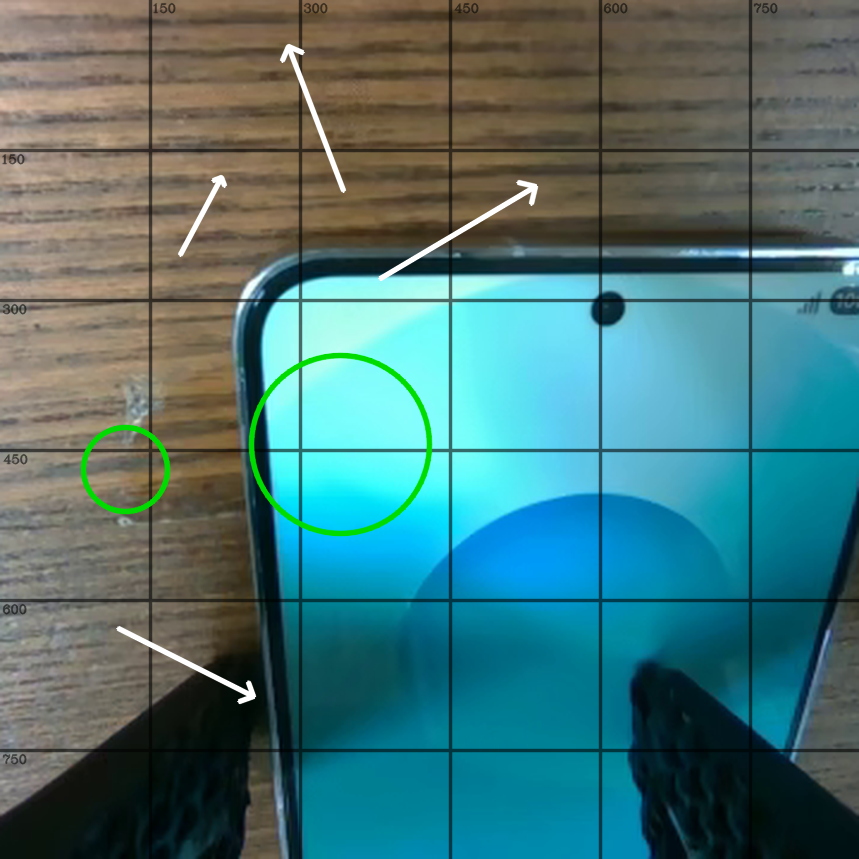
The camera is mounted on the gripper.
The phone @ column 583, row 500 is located 3.3 cm from the end effector's fingertips.
